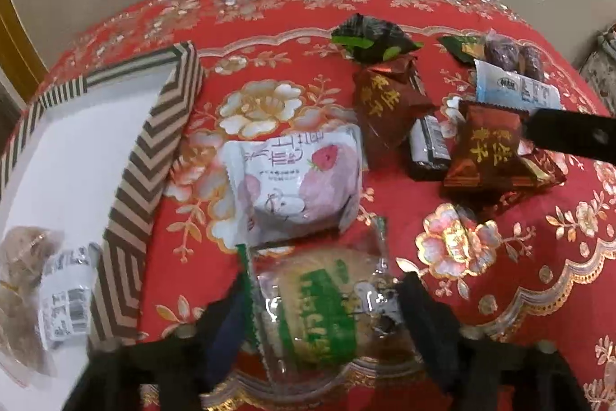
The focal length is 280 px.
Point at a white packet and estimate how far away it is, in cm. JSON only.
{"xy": [294, 185], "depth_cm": 12.4}
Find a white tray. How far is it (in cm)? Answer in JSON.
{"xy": [91, 177], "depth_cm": 14.7}
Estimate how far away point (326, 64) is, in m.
0.20
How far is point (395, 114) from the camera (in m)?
0.13
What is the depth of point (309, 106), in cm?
17.5
